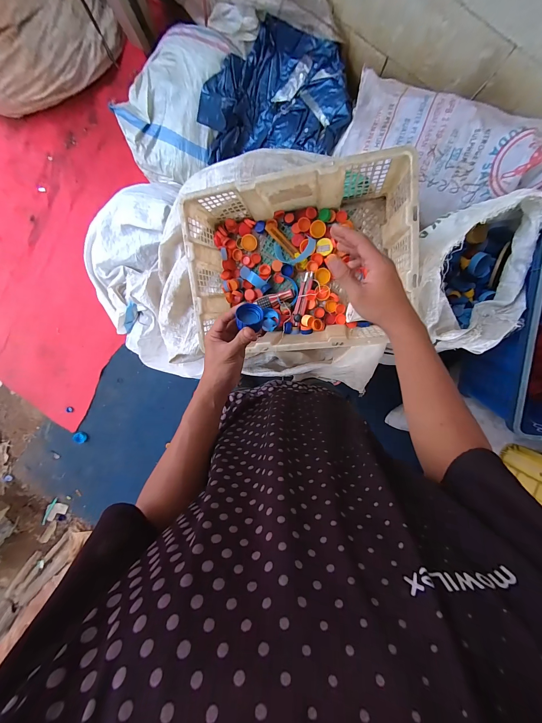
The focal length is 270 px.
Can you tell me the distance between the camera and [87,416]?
1513 millimetres

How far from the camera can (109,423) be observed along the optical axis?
155.2 centimetres

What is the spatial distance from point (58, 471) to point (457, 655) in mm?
1998

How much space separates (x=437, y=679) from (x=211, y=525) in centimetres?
18.3

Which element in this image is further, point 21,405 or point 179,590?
point 21,405

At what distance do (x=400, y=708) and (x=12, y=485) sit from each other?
2.21 meters

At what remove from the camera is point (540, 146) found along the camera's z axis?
0.67 metres

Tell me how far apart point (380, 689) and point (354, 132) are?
1.12 m

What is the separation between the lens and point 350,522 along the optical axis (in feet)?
0.81

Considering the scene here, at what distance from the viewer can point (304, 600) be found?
0.609 feet

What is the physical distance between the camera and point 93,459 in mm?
1583

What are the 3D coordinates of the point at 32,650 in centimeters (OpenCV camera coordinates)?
(-18.0, 21.8, 20.2)

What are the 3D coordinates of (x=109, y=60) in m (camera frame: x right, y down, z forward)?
(-0.713, -1.331, 1.184)

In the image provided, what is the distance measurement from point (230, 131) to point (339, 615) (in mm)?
1378

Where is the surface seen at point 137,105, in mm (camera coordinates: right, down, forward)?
(-507, -971, 1015)

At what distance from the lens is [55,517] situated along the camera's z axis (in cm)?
165.6

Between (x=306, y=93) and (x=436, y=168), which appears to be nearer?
(x=436, y=168)

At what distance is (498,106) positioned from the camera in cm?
77.7

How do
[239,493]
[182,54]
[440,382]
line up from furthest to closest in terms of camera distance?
[182,54] > [440,382] > [239,493]

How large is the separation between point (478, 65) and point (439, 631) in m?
1.22

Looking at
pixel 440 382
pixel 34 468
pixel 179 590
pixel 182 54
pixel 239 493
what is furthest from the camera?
pixel 34 468

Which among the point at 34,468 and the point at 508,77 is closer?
the point at 508,77

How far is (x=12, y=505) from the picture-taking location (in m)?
1.58
